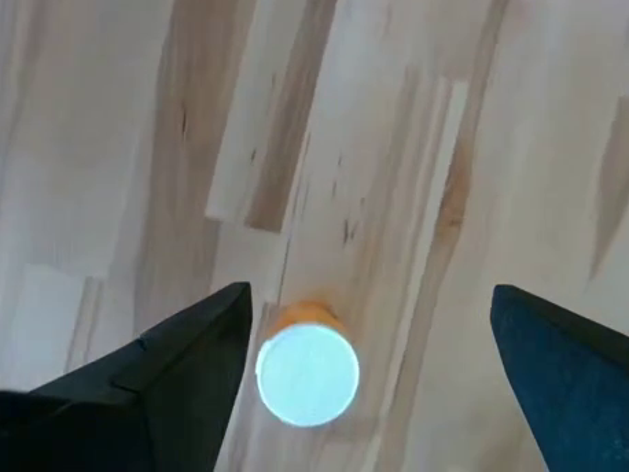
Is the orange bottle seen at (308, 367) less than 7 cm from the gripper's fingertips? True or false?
False.
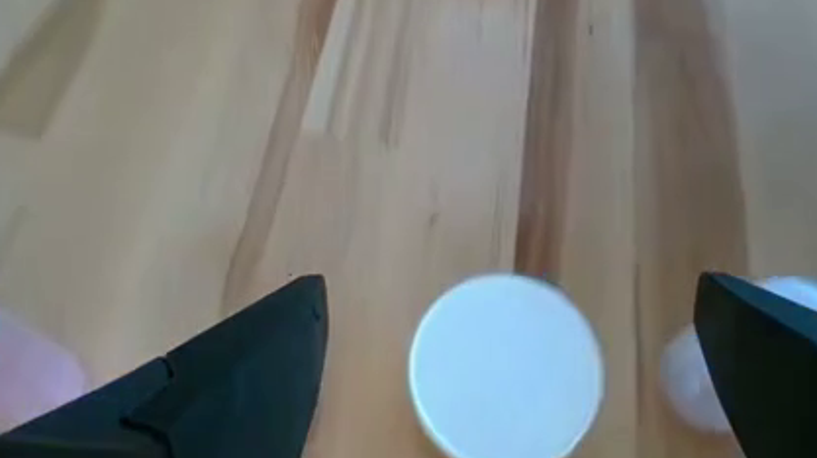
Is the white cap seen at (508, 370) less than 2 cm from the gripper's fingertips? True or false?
False.
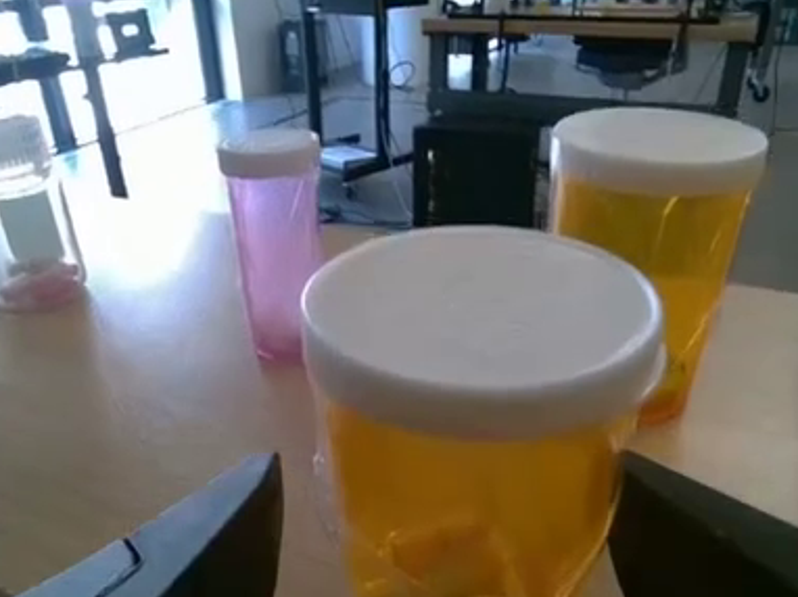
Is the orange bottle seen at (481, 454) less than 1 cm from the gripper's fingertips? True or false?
False.
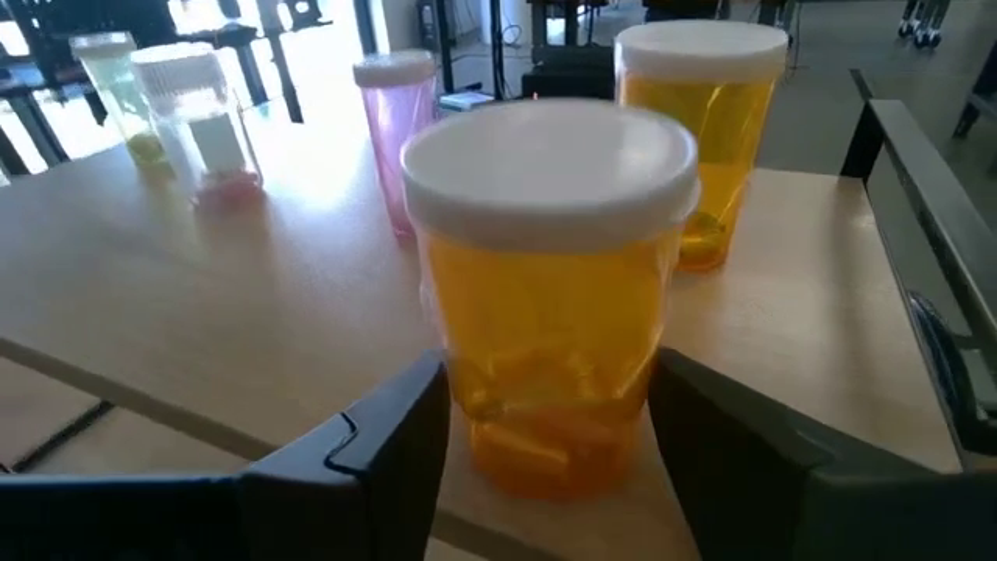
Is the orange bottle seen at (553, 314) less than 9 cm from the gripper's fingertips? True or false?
True.
